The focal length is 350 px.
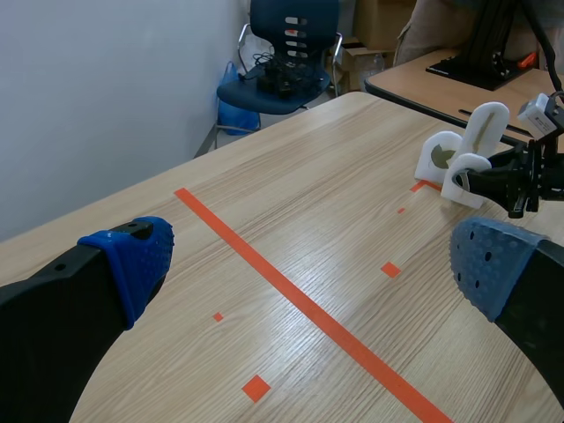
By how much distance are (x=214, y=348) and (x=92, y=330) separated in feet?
0.97

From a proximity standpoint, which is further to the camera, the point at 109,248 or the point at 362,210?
the point at 362,210

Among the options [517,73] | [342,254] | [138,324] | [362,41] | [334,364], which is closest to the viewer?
[334,364]

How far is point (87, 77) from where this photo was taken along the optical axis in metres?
0.97

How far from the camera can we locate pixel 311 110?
77.0cm

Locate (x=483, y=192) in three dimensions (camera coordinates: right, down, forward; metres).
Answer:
(0.262, -0.034, 0.456)

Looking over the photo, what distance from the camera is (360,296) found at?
0.40 m

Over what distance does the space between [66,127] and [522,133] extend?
3.548 feet

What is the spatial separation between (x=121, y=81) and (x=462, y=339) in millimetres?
1192

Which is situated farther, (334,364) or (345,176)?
(345,176)

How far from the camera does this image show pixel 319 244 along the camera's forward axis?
18.36 inches

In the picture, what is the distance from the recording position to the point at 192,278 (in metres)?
0.42

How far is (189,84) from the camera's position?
1.62 m

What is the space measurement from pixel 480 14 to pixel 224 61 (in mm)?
1505

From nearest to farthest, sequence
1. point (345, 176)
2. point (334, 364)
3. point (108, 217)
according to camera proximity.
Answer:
1. point (334, 364)
2. point (108, 217)
3. point (345, 176)

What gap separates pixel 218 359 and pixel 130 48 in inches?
45.74

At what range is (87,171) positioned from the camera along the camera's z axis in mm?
1023

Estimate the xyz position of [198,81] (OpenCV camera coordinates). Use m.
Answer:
(-0.435, -0.688, 1.732)

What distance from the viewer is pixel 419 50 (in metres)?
1.12

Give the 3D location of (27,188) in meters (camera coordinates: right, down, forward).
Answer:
(-0.614, -0.073, 0.818)

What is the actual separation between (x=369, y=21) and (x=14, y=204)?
7.144ft

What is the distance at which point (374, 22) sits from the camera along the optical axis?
211.9 cm
